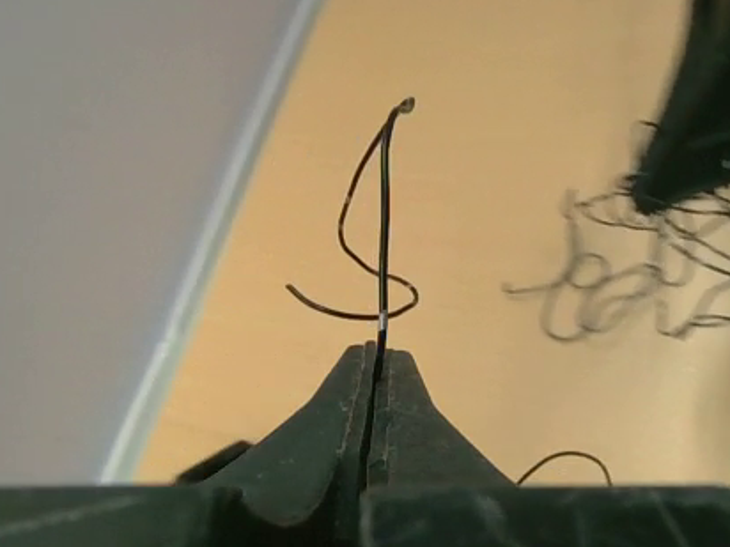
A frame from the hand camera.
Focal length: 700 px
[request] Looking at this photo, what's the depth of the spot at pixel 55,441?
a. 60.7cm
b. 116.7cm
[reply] a. 60.7cm
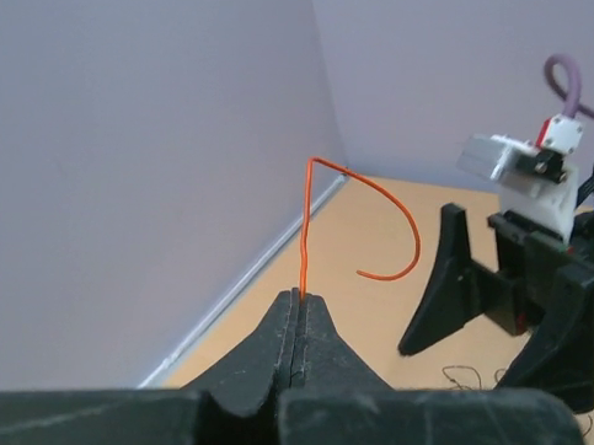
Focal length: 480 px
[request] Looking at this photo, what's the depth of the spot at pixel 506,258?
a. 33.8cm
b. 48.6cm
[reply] a. 33.8cm
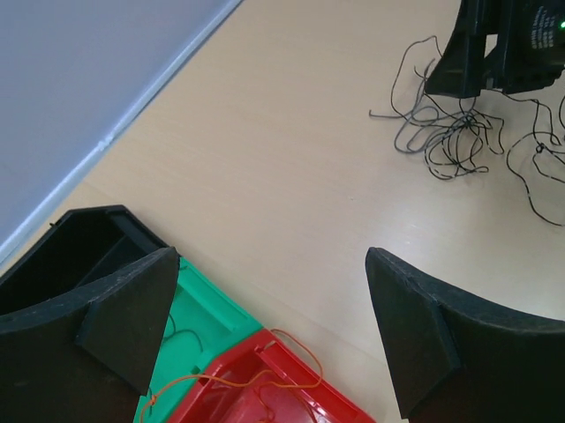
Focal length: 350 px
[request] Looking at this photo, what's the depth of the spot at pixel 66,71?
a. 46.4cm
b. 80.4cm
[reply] a. 46.4cm
